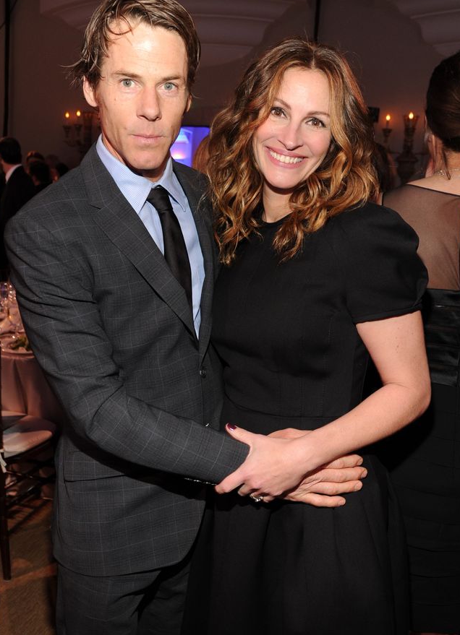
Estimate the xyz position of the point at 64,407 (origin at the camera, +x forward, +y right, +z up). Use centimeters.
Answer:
(150, -37, -20)

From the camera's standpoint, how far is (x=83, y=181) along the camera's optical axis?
1.51 metres

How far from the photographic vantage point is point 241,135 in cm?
173

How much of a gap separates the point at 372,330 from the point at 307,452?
0.98ft

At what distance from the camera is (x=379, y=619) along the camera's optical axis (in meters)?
1.50

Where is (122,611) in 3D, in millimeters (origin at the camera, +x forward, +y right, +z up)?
(1600, -255, -699)

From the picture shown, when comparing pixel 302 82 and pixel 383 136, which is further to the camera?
pixel 383 136

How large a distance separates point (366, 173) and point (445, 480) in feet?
2.91

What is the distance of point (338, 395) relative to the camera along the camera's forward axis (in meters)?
1.54

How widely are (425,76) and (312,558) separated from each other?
8188 mm

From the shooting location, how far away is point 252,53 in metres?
9.39

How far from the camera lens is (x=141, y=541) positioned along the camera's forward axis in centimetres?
159

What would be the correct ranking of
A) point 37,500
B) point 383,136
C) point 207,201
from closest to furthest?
1. point 207,201
2. point 37,500
3. point 383,136

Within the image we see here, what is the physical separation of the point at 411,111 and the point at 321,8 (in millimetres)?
1967

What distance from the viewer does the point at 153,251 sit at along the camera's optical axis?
1.49 m

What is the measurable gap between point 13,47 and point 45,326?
10481 millimetres

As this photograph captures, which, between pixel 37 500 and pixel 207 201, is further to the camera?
pixel 37 500

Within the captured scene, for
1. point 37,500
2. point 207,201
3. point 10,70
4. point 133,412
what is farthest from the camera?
point 10,70

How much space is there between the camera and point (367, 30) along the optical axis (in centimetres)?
892

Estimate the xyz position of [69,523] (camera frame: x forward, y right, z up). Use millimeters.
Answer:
(1589, -377, -485)

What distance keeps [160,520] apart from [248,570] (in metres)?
0.24

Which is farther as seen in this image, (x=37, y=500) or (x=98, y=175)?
(x=37, y=500)

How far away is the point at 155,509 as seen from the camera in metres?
1.61
